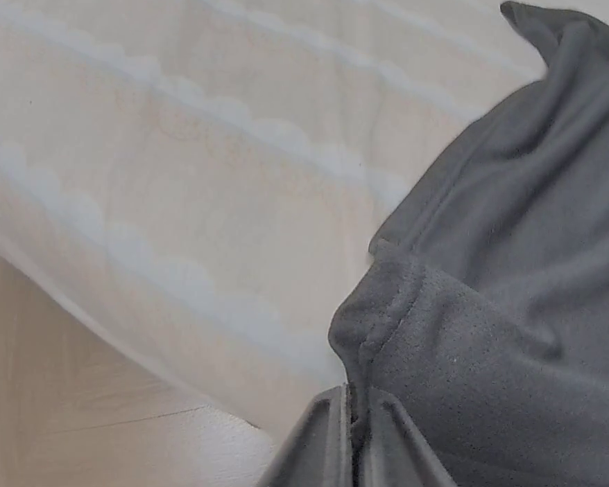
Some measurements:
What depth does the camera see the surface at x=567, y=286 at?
Looks like 12.3 centimetres.

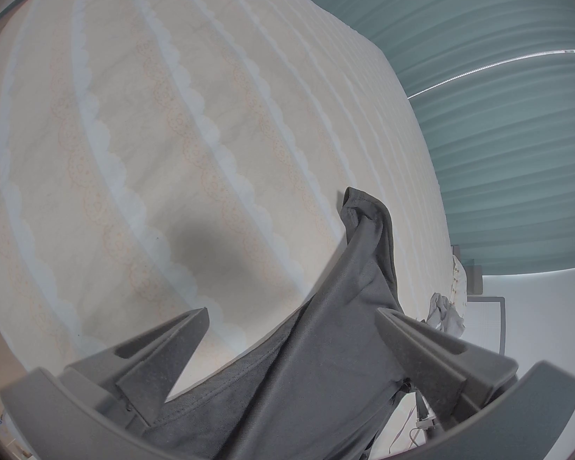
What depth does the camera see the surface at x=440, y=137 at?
Looks like 97.1 centimetres.

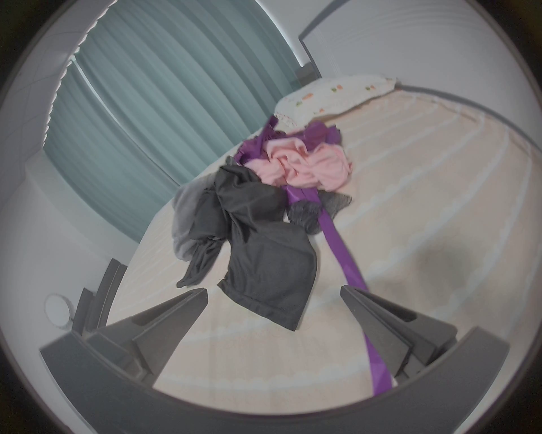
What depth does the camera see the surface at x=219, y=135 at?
Looks like 124.9 centimetres.

